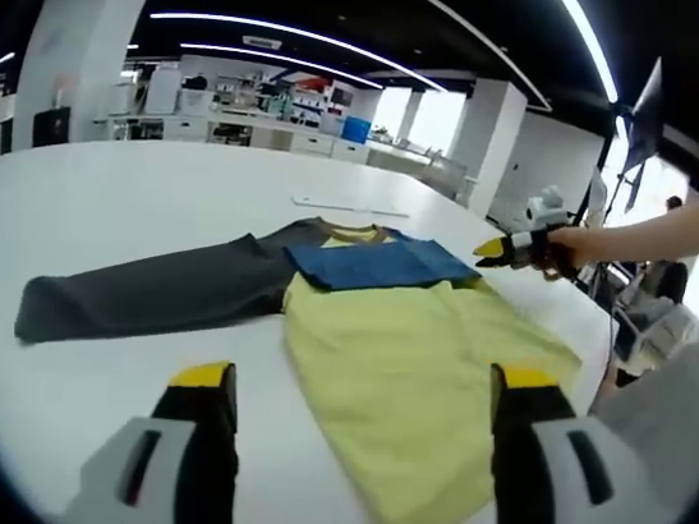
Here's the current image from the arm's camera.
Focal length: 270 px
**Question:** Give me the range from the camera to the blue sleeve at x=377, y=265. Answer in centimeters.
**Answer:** about 38.4 cm

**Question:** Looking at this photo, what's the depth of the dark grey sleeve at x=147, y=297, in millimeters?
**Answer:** about 209 mm

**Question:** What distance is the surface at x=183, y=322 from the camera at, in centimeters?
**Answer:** about 20.5 cm

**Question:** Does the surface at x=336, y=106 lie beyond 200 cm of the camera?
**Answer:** yes

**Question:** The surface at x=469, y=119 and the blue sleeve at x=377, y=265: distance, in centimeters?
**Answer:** about 484.2 cm

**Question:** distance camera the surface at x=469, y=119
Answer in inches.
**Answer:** about 155.8 in

